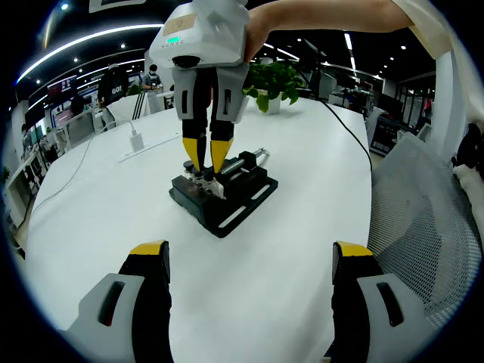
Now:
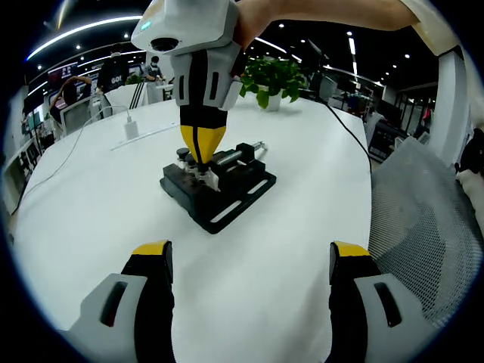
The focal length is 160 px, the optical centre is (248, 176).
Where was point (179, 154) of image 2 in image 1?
[186, 167]
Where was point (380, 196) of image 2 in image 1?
[380, 193]
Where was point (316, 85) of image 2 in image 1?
[315, 84]
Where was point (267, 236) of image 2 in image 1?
[270, 238]
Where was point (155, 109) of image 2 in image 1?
[158, 119]
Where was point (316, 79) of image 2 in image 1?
[315, 78]
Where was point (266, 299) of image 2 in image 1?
[271, 295]
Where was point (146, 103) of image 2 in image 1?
[148, 113]
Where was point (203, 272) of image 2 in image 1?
[214, 273]
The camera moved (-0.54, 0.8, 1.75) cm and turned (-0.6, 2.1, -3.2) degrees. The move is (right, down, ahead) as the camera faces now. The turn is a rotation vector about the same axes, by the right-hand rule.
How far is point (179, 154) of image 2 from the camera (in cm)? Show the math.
Same point in image 1: (186, 167)
Lens distortion: too large to triangulate
Estimated depth ≈ 19.6 cm
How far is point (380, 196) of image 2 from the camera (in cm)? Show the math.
Same point in image 1: (380, 193)
Lens distortion: too large to triangulate
Estimated depth ≈ 25.6 cm
